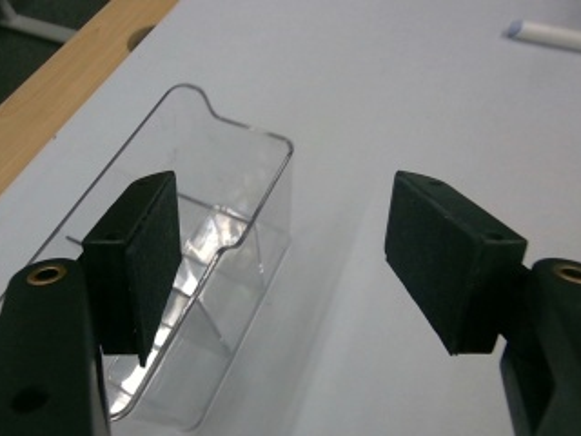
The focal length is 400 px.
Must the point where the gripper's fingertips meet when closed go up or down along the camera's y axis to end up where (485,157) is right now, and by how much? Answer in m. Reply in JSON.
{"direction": "up", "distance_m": 0.044}

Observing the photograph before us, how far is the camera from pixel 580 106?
30.5 cm

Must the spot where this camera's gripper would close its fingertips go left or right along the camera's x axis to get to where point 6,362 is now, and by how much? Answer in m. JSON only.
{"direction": "left", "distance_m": 0.040}

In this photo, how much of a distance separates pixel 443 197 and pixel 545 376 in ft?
0.132

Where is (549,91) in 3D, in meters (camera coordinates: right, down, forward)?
(0.194, -0.095, 0.314)

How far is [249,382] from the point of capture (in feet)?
0.694

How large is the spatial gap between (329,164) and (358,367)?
137mm

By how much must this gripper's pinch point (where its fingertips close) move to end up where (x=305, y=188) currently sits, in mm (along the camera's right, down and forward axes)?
(10, -23, 162)

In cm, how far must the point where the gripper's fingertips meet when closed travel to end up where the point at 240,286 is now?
8.7

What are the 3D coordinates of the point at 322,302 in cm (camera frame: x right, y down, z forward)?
(1.8, 4.9, 23.4)

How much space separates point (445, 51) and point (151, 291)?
0.339 m

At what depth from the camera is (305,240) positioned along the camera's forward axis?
9.98 inches

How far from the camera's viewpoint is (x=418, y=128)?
11.78 inches

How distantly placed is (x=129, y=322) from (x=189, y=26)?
0.358 meters

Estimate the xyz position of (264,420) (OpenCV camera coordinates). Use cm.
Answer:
(-1.4, 10.5, 20.2)

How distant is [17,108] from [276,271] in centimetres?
29.5

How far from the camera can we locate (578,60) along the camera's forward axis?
1.081ft

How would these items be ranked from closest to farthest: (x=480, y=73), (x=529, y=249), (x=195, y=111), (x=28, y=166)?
(x=195, y=111)
(x=529, y=249)
(x=28, y=166)
(x=480, y=73)

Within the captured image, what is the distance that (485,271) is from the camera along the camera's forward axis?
0.257 ft

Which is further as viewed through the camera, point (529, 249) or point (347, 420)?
point (529, 249)

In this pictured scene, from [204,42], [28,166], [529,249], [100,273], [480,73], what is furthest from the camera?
[204,42]

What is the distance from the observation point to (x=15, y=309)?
0.062 metres

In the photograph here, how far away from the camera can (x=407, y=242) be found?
0.334 feet

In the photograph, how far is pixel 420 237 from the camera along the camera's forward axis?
96mm

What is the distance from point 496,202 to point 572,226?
0.044 meters

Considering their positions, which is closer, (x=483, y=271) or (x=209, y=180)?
(x=483, y=271)
